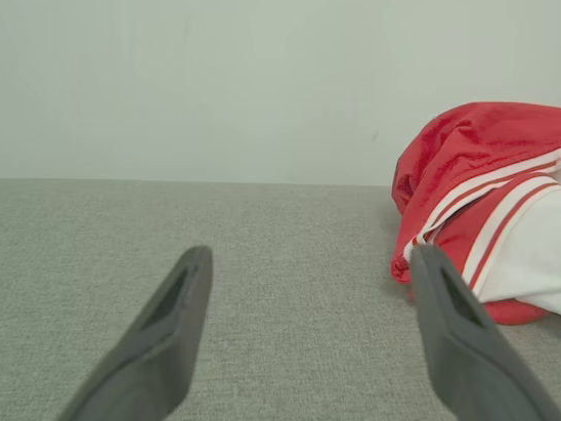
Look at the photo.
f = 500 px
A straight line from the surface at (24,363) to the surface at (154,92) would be 0.49 m long.
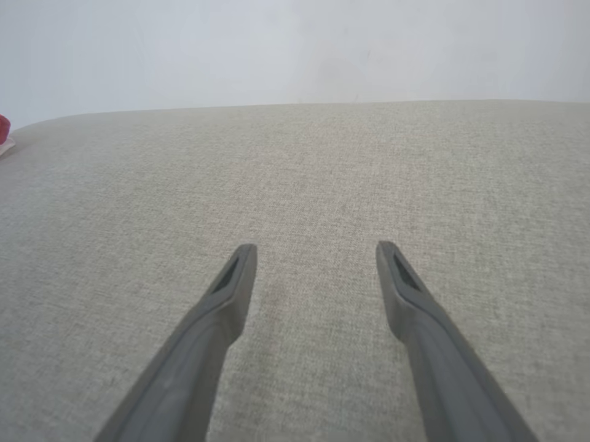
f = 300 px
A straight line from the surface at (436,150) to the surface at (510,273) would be 0.10 m long.
